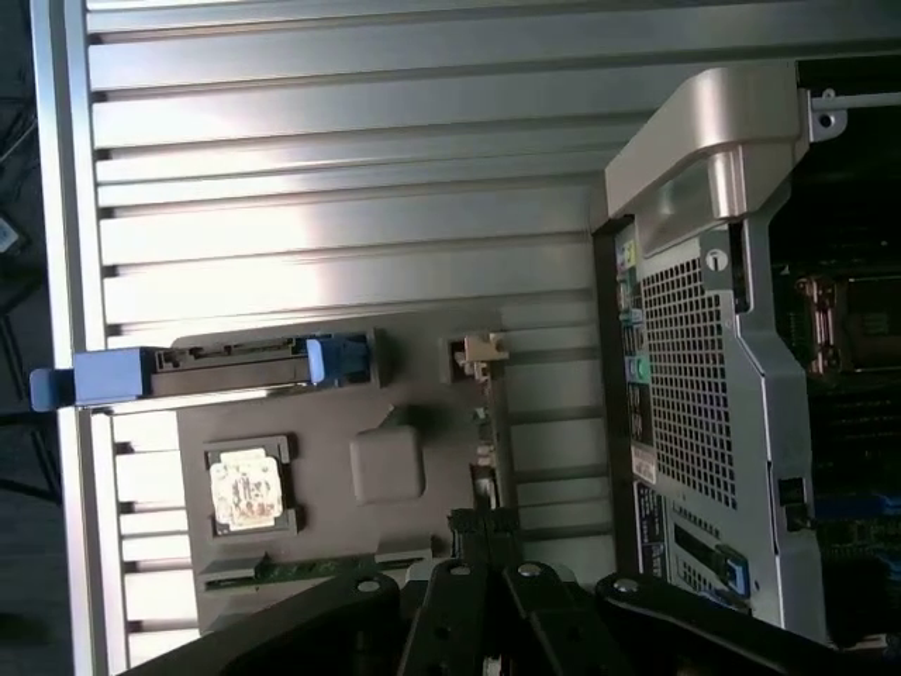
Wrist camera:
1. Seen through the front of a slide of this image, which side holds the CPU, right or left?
Left
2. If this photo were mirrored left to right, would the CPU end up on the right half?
Yes
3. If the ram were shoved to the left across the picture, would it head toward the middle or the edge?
The edge
